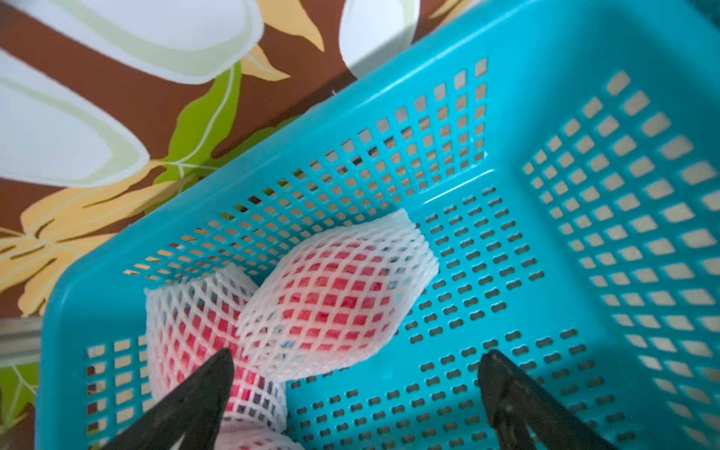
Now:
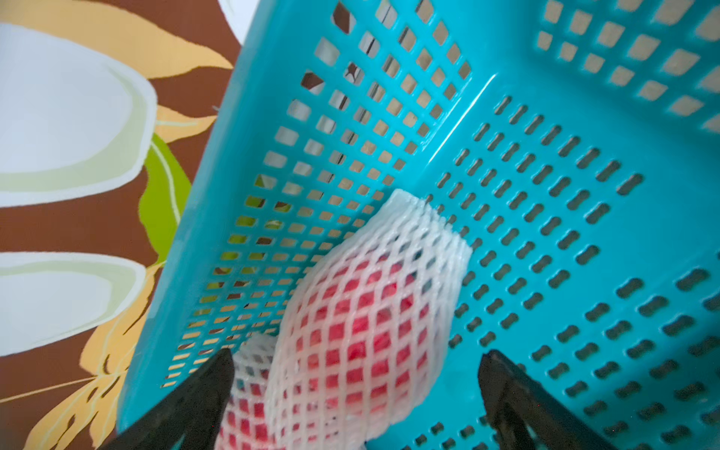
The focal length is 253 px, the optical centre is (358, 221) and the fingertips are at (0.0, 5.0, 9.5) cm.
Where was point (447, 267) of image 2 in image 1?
[423, 275]
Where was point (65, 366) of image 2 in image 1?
[6, 209]
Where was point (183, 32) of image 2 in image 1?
[310, 10]
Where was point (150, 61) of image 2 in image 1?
[274, 12]
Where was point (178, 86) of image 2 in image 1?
[280, 39]
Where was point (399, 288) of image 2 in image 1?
[390, 273]
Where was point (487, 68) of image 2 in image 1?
[491, 163]
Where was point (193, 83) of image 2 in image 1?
[290, 44]
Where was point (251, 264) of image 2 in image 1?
[261, 215]
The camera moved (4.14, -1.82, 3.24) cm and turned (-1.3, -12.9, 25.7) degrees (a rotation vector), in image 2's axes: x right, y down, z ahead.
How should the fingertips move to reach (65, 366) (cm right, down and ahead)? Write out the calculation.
In image 1: (6, 209)
Lens distortion: small
Corrected for the turn = (6, 209) rotated by (1.3, 12.9, -25.7) degrees = (155, 316)
Shift in x = 155 − 65 = 90 px
Pixels from centre = 155 − 358 = -203 px
Depth = (focal length × move right − pixels from centre × move ahead) / shift = (253 × 4.14 − (-203) × 3.24) / 90 = (1047.42 − (-657.72)) / 90 = 1705.14 / 90 = 18.9 cm
Right of the camera ≈ -22.0 cm
Down from the camera ≈ 10.2 cm
From the fingertips = (right, down, depth) − fingertips = (-22.0, 10.2, 18.9) − (0.0, 5.0, 9.5) = (-22.0, 5.2, 9.4) cm
Between the fingers? no
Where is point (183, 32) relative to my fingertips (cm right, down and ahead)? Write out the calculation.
In image 1: (310, 10)
Lens distortion: small
Corrected for the turn = (310, 10) rotated by (1.3, 12.9, -25.7) degrees = (281, 41)
Shift in x = 281 − 183 = 98 px
Pixels from centre = 281 − 358 = -77 px
Depth = (focal length × move right − pixels from centre × move ahead) / shift = (253 × 4.14 − (-77) × 3.24) / 98 = (1047.42 − (-249.48)) / 98 = 1296.9 / 98 = 13.2 cm
Right of the camera ≈ -9.1 cm
Down from the camera ≈ -9.3 cm
From the fingertips = (right, down, depth) − fingertips = (-9.1, -9.3, 13.2) − (0.0, 5.0, 9.5) = (-9.1, -14.3, 3.7) cm
Between the fingers? no
